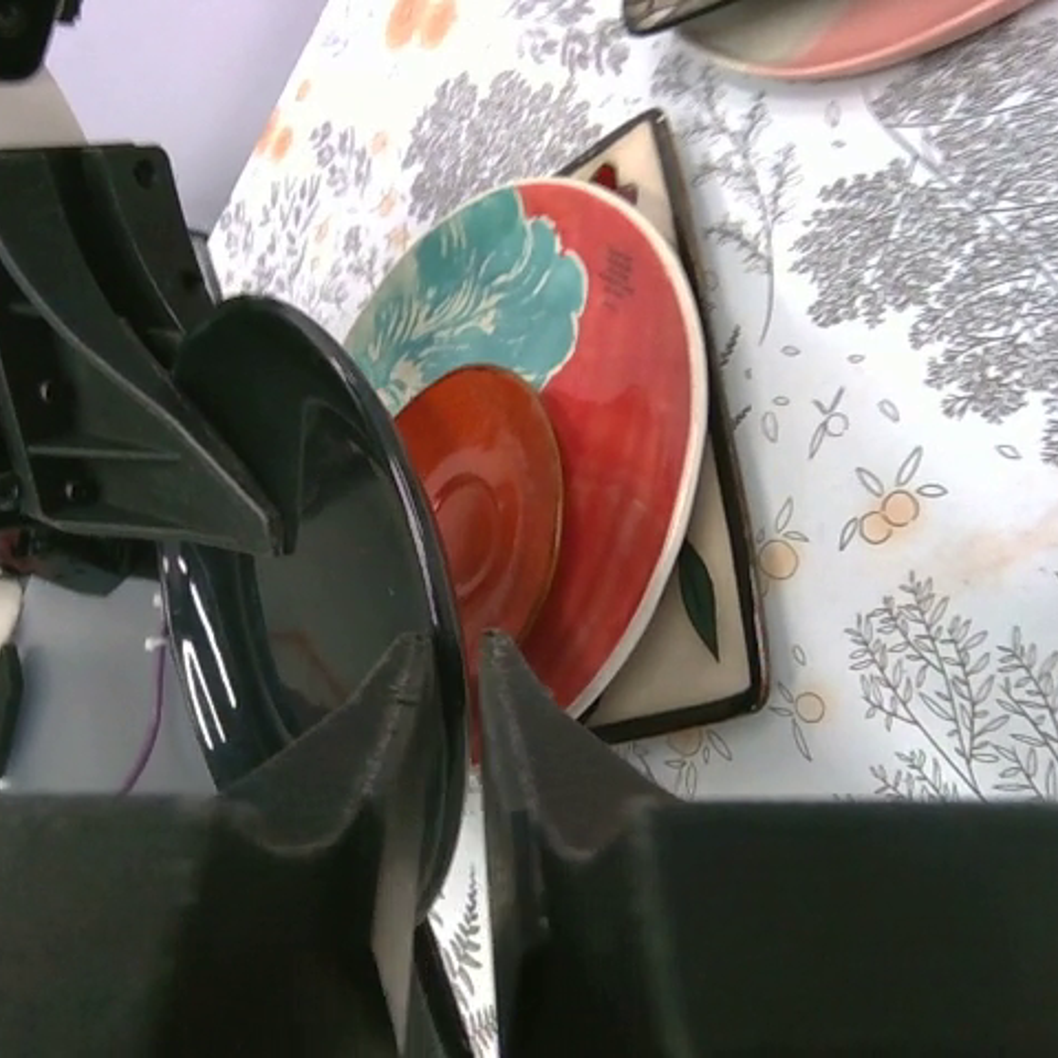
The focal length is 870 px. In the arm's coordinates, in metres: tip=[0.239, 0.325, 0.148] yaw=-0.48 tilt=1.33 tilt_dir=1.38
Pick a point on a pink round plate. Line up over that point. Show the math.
Pink round plate: at (545, 281)
Where the gripper would land: (453, 650)
Gap right in the image ≈ -0.071 m (measured parallel to the ground, though from here the point appears right of the landing spot)
Gap up in the image ≈ 0.159 m
Image right, in the arm's axes = (cos(yaw), sin(yaw)) = (cos(-0.48), sin(-0.48)) = (0.887, -0.462)
Image up, in the arm's axes = (-sin(yaw), cos(yaw)) = (0.462, 0.887)
Move = gap right * image right + gap up * image up = -0.071 * (0.887, -0.462) + 0.159 * (0.462, 0.887) = (0.010, 0.174) m
Target = tip + move = (0.239, 0.325) + (0.010, 0.174) = (0.249, 0.499) m
Length of the move = sqrt(0.010^2 + 0.174^2) = 0.174 m
Lined up before moving (within 0.02 m)? 0.174 >= 0.02, so no
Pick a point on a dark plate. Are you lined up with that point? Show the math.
Dark plate: at (276, 638)
Where the gripper would land: (453, 650)
Gap right in the image ≈ -0.096 m
Gap up in the image ≈ 0.020 m
Image right, in the arm's axes = (cos(yaw), sin(yaw)) = (cos(-0.48), sin(-0.48)) = (0.887, -0.462)
Image up, in the arm's axes = (-sin(yaw), cos(yaw)) = (0.462, 0.887)
Move = gap right * image right + gap up * image up = -0.096 * (0.887, -0.462) + 0.020 * (0.462, 0.887) = (-0.076, 0.062) m
Target = tip + move = (0.239, 0.325) + (-0.076, 0.062) = (0.163, 0.387) m
Length of the move = sqrt((-0.076)^2 + 0.062^2) = 0.098 m
Lined up (within 0.02 m)? 0.098 >= 0.02, so no
